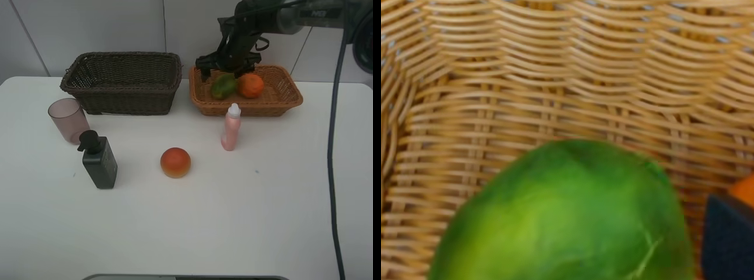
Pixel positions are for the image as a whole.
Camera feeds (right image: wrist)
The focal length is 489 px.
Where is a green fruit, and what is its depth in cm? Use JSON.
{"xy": [567, 220], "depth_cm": 12.3}
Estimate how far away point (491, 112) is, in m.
0.19
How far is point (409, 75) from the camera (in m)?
0.19
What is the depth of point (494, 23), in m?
0.17
